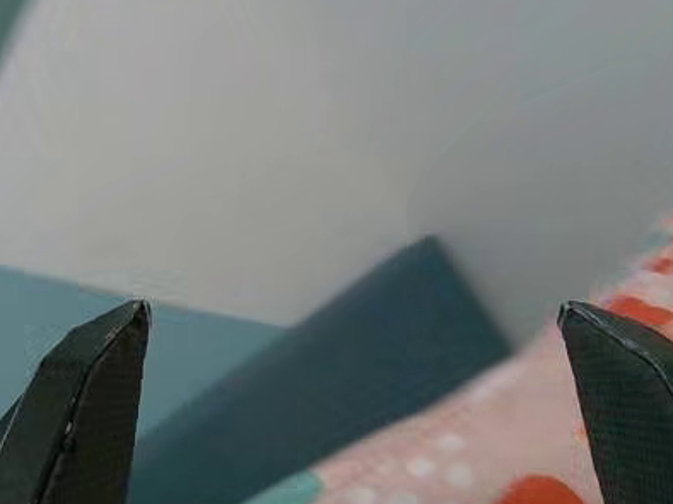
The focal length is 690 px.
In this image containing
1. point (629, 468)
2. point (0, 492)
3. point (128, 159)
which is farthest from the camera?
point (128, 159)

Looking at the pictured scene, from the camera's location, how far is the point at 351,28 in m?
0.835

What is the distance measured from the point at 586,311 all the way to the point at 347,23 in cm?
77.6

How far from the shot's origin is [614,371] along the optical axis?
100 millimetres

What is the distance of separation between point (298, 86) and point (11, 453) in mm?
828

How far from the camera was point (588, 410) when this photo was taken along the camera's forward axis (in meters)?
0.111

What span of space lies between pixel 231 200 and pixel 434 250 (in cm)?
30.1

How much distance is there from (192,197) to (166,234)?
2.17 inches

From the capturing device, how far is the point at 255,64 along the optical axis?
826 millimetres

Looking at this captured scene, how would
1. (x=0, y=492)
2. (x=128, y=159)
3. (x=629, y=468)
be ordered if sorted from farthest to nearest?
1. (x=128, y=159)
2. (x=629, y=468)
3. (x=0, y=492)

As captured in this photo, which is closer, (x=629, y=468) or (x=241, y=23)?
(x=629, y=468)

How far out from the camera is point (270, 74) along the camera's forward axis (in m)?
0.841

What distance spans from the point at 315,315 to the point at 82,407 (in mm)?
792

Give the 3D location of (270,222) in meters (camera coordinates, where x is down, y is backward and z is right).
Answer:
(-0.038, -0.898, -0.087)

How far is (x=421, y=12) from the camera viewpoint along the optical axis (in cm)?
81.2

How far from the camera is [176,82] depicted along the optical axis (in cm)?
78.4

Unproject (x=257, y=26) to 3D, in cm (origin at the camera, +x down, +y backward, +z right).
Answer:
(-27.0, -81.7, -9.6)

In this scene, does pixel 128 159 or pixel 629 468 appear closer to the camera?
pixel 629 468

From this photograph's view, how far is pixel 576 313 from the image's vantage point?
11.4cm

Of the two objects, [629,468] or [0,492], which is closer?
[0,492]

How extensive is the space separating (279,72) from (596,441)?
78.9 cm

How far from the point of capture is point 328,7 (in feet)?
2.704

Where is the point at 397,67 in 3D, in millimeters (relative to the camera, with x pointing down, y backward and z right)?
(-230, -860, 74)
